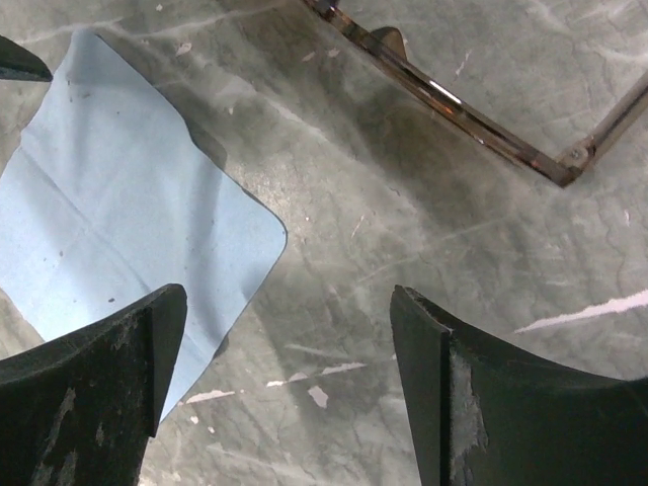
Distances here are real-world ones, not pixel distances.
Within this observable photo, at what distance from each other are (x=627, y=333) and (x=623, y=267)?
0.02 metres

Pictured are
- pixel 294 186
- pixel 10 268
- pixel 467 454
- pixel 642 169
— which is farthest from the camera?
pixel 10 268

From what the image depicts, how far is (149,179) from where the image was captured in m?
0.18

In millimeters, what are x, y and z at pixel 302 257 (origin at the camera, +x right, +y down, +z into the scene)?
(-8, 5, 165)

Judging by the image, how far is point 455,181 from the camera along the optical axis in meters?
0.14

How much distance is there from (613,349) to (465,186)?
0.07m

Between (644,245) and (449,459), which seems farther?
(644,245)

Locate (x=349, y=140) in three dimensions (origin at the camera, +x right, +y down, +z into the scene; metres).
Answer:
(0.009, -0.036, 0.154)

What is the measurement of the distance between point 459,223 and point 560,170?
0.03 m

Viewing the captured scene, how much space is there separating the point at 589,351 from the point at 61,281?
218 millimetres

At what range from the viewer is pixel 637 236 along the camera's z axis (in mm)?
132

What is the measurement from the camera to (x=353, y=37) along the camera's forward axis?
14.9cm

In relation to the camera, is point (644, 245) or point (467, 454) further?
point (644, 245)

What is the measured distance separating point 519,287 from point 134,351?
116mm

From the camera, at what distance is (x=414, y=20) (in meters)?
0.14

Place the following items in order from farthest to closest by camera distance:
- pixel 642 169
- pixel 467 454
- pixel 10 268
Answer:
pixel 10 268, pixel 642 169, pixel 467 454

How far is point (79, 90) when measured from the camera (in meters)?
0.18

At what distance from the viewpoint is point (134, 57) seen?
0.18 meters

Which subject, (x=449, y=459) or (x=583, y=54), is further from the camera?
(x=583, y=54)

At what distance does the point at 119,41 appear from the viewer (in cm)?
17.7

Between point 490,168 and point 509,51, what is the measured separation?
0.04 m

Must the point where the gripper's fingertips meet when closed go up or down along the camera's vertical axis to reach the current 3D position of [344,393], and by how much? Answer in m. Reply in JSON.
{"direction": "down", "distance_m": 0.039}

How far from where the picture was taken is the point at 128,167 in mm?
183

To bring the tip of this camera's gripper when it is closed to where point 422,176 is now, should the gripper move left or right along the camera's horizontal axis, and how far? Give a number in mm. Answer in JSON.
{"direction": "right", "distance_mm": 45}

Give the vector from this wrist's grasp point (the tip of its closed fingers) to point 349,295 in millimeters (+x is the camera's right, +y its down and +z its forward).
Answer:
(22, 1, 12)

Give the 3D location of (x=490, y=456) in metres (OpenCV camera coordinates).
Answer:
(0.027, 0.034, 0.072)

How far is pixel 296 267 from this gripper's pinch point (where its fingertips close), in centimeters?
1.9
